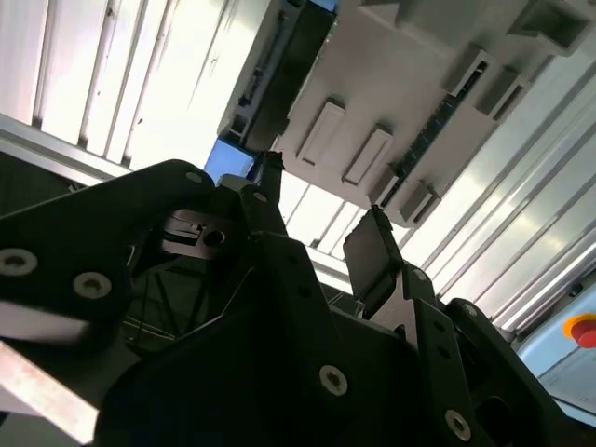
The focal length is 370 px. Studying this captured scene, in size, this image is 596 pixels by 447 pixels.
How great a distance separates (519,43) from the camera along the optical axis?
0.28m

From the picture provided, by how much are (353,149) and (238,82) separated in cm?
11.2

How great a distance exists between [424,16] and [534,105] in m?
0.13

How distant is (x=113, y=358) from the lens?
0.06 meters

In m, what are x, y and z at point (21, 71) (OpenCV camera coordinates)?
(-0.226, -0.124, 0.301)

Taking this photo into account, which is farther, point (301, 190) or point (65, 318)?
point (301, 190)

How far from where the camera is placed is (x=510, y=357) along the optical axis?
101 millimetres

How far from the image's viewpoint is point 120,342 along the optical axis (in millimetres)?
65

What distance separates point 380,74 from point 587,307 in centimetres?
32.6

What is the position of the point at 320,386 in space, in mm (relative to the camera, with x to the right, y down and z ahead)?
(4, 27, 60)

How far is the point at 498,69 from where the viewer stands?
0.950 feet

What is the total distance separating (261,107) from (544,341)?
423 mm

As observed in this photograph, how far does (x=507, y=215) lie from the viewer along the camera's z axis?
14.41 inches

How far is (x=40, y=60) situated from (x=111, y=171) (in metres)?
0.10

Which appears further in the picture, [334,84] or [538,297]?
[538,297]

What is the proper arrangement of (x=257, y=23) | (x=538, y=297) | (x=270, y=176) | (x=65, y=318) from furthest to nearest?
1. (x=538, y=297)
2. (x=257, y=23)
3. (x=270, y=176)
4. (x=65, y=318)

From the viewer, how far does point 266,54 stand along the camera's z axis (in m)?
0.15

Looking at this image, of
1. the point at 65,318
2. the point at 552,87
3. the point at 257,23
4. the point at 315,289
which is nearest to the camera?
the point at 65,318

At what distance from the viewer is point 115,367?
6.1cm

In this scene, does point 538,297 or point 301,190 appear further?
point 538,297

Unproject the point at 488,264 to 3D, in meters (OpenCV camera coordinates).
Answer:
(0.207, 0.045, 0.396)

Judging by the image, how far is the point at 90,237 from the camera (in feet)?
0.23
